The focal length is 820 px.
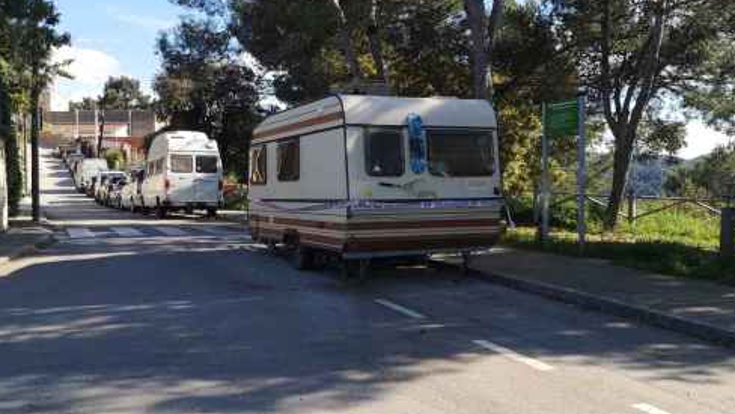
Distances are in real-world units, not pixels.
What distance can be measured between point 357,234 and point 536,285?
8.52 ft

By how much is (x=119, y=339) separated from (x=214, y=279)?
472 centimetres

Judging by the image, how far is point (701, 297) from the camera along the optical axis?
1013 centimetres

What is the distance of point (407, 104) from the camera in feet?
39.6

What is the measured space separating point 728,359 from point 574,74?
678 inches

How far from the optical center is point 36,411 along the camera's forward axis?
223 inches

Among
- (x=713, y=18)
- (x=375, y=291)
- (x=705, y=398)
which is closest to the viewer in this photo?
(x=705, y=398)

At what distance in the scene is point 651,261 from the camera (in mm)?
13331

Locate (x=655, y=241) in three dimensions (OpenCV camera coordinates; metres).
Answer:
(5.40, 0.65, 15.47)

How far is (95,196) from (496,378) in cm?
4730

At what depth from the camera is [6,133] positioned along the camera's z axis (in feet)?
90.9

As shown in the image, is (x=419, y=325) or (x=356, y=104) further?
(x=356, y=104)

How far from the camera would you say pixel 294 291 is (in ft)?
38.0

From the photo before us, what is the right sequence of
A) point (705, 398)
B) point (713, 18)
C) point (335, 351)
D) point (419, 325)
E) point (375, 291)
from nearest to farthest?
point (705, 398) < point (335, 351) < point (419, 325) < point (375, 291) < point (713, 18)

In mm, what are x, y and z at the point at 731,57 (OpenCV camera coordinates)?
(10257, -4208, 23289)

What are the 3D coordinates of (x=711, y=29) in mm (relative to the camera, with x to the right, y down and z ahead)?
(9040, -4672, 21678)

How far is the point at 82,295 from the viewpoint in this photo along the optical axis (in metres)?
11.1

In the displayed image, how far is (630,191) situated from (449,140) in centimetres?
1339

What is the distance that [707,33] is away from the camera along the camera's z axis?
72.0ft

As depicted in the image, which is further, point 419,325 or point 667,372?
point 419,325

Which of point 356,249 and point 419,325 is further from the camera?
point 356,249

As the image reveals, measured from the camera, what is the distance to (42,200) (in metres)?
50.9

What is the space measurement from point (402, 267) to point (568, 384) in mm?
7774
